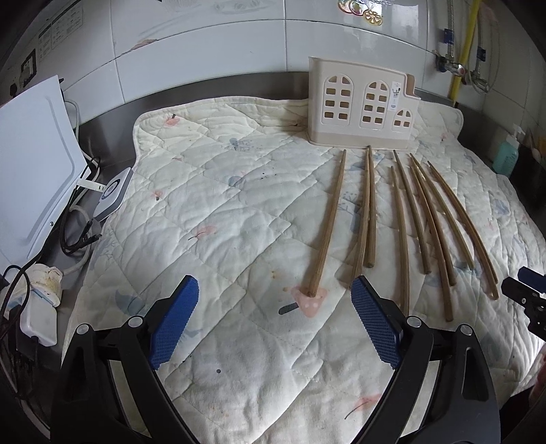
Q: Distance of the quilted white mat at 238,212 from the lens?
A: 8 inches
B: 6 inches
A: A: 8 inches
Q: checking depth order, pixel 303,365 or pixel 197,78 nearer the camera?
A: pixel 303,365
B: pixel 197,78
A: A: pixel 303,365
Q: Which of pixel 330,165 or pixel 306,132 is the shorter distance from the camera?
A: pixel 330,165
B: pixel 306,132
A: A: pixel 330,165
Q: how far past pixel 381,310 is pixel 161,280, depth-wise
A: 3 inches
B: 2 inches
A: A: 3 inches
Q: is pixel 260,326 further away than 3 inches from cam
A: Yes
B: No
A: A: Yes
Q: The quilted white mat at 238,212 to pixel 303,365, how far?
A: 6 inches
B: 9 inches
A: A: 6 inches
